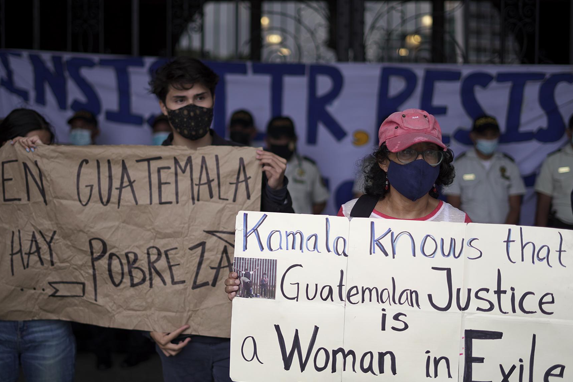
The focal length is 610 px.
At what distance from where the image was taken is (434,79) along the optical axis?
15.8 feet

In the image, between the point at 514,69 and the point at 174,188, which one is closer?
the point at 174,188

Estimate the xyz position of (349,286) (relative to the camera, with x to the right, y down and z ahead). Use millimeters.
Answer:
(203, 304, 1943)

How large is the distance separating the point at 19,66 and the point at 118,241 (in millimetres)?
2967

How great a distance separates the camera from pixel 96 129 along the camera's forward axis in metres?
4.71

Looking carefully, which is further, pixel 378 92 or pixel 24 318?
pixel 378 92

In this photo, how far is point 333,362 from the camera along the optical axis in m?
1.95

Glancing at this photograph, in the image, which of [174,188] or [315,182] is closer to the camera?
[174,188]

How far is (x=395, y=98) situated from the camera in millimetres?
4818

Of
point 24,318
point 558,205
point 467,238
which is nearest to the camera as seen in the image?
point 467,238

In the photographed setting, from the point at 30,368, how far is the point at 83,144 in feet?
7.90

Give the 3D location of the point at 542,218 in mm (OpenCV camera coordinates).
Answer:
(1966, 211, 4693)

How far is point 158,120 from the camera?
4674 mm

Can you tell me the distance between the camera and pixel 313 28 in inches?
202

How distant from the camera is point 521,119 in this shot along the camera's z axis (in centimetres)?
482

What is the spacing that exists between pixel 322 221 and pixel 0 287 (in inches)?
53.9

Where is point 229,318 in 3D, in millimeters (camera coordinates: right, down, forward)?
(-217, 484, 2297)

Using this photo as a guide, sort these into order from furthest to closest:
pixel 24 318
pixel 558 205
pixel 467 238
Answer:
pixel 558 205, pixel 24 318, pixel 467 238

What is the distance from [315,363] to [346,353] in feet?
0.36

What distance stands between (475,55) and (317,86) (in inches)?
70.0

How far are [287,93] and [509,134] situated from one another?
1.80 metres

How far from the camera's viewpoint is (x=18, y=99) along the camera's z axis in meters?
4.73

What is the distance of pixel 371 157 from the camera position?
2.19 metres
